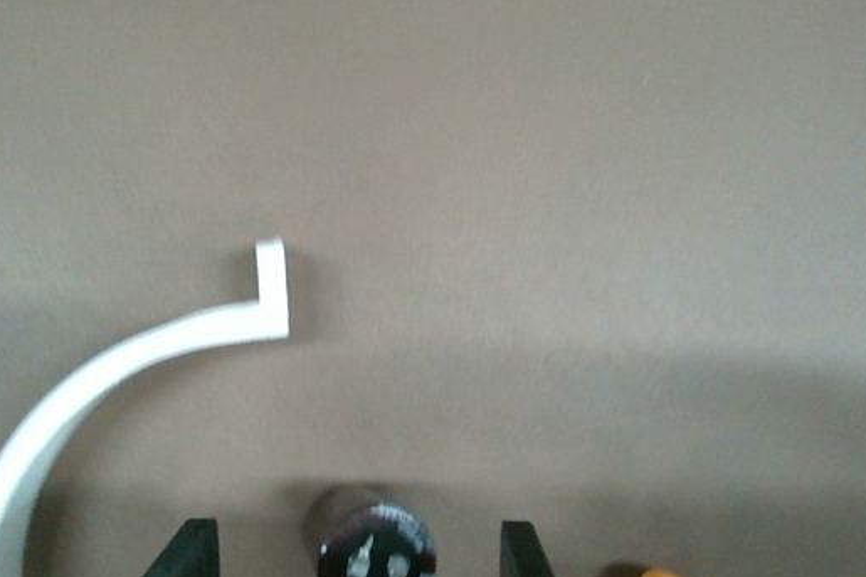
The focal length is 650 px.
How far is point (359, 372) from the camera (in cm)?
19.7
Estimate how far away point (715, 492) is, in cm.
21.3
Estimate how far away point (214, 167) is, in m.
0.192
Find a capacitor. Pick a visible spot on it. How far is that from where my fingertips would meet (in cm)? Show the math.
Where the fingertips would meet: at (357, 571), depth ≈ 16.4 cm
Capacitor: at (377, 561), depth ≈ 15.2 cm
Forward = object depth - fingertip depth = 15.2 - 16.4 = -1.2 cm
Right of the fingertips ≈ 0.5 cm
Down from the fingertips ≈ -0.7 cm
Total distance = sqrt(forward^2 + right^2 + down^2) = sqrt((-1.2)^2 + 0.5^2 + (-0.7)^2) = 1.5 cm
